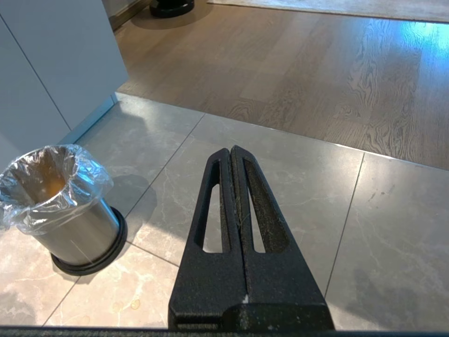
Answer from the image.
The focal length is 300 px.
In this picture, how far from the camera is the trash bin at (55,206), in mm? ~624 mm
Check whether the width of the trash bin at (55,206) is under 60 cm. Yes
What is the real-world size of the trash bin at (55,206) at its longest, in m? ~0.360 m
